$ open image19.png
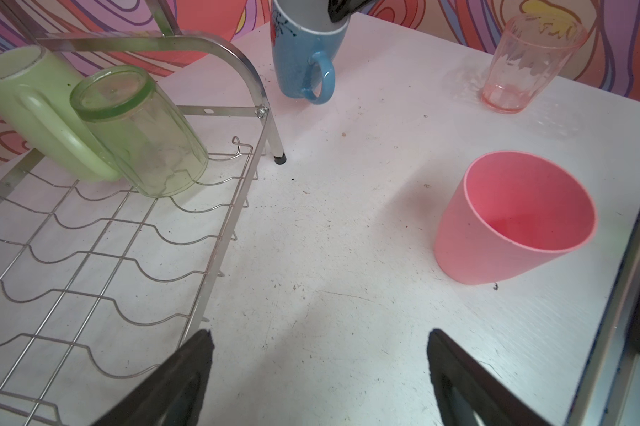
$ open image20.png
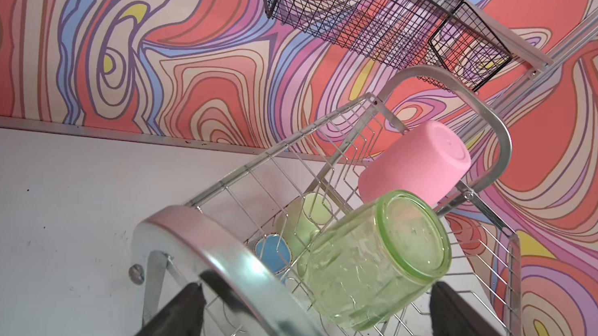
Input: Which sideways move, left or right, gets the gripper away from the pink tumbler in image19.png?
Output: left
